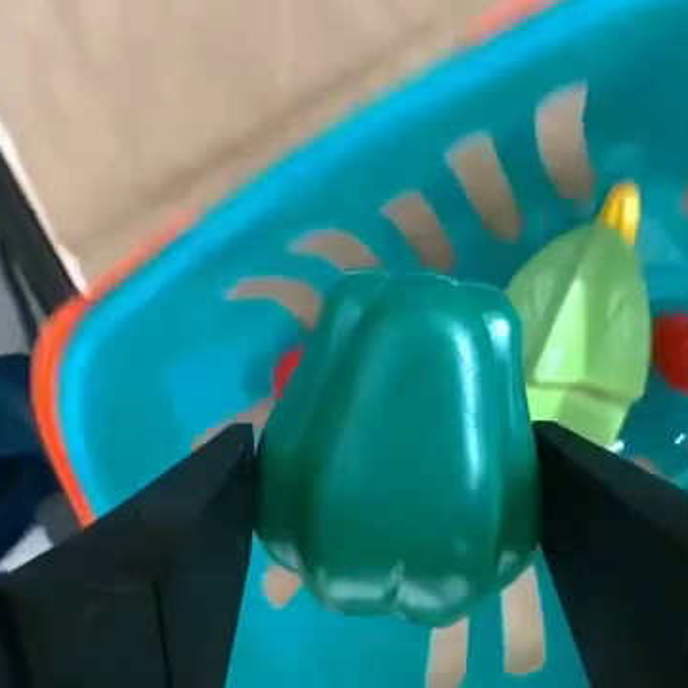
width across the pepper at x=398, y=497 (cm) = 4.2
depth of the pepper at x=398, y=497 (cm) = 8.7
